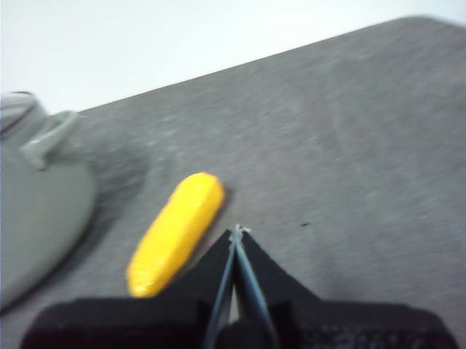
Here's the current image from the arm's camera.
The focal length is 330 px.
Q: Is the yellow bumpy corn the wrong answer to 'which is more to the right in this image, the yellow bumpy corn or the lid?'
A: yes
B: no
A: B
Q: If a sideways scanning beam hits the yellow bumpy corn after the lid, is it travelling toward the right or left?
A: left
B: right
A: B
